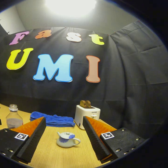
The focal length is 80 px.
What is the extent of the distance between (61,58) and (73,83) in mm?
279

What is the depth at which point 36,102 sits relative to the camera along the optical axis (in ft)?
1.651

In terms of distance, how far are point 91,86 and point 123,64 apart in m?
0.443

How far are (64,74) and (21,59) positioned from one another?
0.478 m

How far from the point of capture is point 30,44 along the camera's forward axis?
1.800 ft

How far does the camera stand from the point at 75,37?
73.7 centimetres

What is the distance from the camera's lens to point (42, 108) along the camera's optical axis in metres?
0.512

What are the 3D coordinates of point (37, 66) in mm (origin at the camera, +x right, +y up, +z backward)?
(-391, 176, -542)

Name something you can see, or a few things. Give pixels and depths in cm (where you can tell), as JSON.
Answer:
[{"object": "bottle", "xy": [13, 118]}, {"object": "teapot", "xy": [66, 139], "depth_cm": 19.7}, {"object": "towel", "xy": [52, 119], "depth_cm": 41.1}]

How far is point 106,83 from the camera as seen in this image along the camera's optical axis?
28.62 inches

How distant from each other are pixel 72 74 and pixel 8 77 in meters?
0.623

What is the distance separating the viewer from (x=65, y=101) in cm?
57.7

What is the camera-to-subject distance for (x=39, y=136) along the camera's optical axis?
0.236ft

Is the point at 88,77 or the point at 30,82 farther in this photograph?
the point at 88,77

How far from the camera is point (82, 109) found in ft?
1.406

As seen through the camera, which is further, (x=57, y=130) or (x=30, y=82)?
(x=30, y=82)

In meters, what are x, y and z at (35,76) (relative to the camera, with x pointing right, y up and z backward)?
(-0.394, 0.075, -0.518)

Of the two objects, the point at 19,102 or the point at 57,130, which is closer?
the point at 57,130
